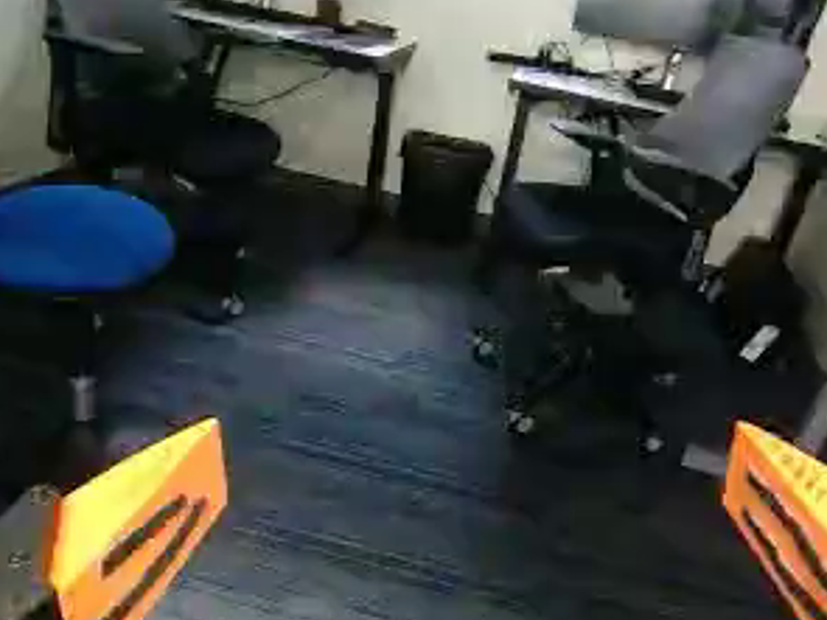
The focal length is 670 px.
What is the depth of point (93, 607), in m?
0.13
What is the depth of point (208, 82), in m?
2.12
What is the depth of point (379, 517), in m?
1.42
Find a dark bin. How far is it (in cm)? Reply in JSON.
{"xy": [444, 166], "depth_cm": 267.3}
